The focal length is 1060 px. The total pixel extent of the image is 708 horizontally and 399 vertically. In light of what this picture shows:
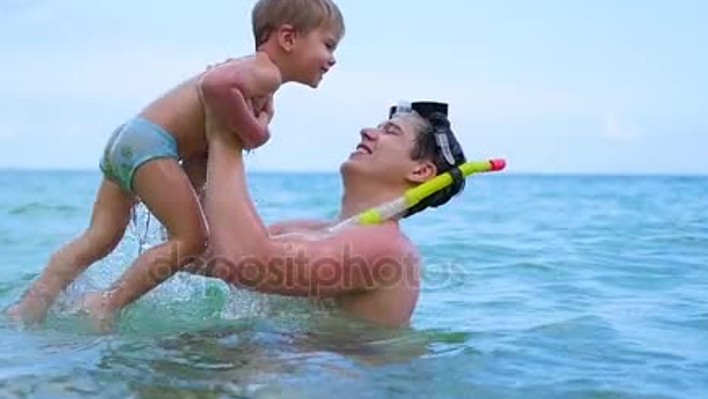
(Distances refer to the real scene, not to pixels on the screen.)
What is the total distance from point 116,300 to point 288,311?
2.52 ft

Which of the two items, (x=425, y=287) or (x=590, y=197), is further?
(x=590, y=197)

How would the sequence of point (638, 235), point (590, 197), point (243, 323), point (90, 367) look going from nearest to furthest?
1. point (90, 367)
2. point (243, 323)
3. point (638, 235)
4. point (590, 197)

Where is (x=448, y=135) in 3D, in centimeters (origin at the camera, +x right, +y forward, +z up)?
(40, 455, 27)

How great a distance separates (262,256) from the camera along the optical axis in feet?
13.6

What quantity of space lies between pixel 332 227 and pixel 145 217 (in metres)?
1.00

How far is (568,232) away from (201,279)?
6.64 metres

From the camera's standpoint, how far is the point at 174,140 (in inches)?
174

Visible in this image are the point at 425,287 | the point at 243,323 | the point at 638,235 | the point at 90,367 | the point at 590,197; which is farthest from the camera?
the point at 590,197

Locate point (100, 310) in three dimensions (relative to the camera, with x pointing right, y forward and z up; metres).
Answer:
(-1.09, 4.51, -0.48)

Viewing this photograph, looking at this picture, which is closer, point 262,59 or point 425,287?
point 262,59

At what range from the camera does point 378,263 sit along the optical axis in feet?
14.1

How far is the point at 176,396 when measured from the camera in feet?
11.4

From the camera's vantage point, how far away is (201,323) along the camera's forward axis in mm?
4876

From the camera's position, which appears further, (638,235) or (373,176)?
(638,235)

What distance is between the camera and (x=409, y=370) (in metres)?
3.99

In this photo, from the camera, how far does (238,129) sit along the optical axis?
4.08m

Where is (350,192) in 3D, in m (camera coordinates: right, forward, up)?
(-0.01, 4.60, 0.03)

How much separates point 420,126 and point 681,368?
1.44m

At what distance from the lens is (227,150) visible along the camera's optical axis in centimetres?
417

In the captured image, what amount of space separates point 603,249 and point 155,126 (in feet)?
19.0

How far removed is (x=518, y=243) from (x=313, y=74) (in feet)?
19.4

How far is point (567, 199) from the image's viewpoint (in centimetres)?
2256
